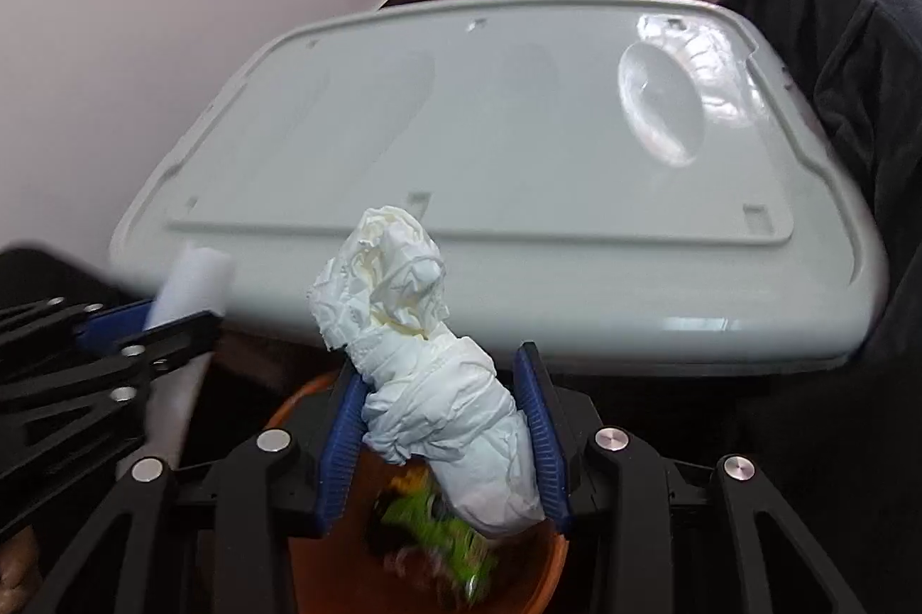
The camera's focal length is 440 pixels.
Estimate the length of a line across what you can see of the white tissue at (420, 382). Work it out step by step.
True size ≈ 3.2 cm
Edges: (362, 412), (482, 351)
Size in the image = √((482 - 362)² + (412 - 351)²) = 135 px
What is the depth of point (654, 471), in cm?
6.2
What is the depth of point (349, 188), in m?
0.315
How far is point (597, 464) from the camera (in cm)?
6.9
